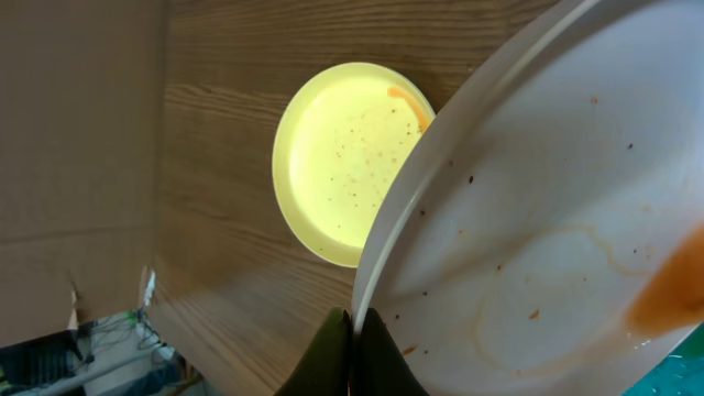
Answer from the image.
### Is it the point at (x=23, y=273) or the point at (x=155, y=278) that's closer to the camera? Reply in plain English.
Of the two, the point at (x=23, y=273) and the point at (x=155, y=278), the one nearest the camera is the point at (x=23, y=273).

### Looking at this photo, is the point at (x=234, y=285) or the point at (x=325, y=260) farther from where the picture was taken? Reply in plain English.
Given the point at (x=234, y=285) and the point at (x=325, y=260), the farther one from the lens is the point at (x=234, y=285).

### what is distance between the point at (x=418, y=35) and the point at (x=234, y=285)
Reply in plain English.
Taking depth into account, the point at (x=418, y=35) and the point at (x=234, y=285) are 0.376 m apart.

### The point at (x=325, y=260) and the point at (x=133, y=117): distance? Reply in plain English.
The real-world distance between the point at (x=325, y=260) and the point at (x=133, y=117) is approximately 0.379 m.

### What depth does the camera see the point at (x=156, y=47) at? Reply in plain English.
The point at (x=156, y=47) appears at a camera distance of 0.528 m.

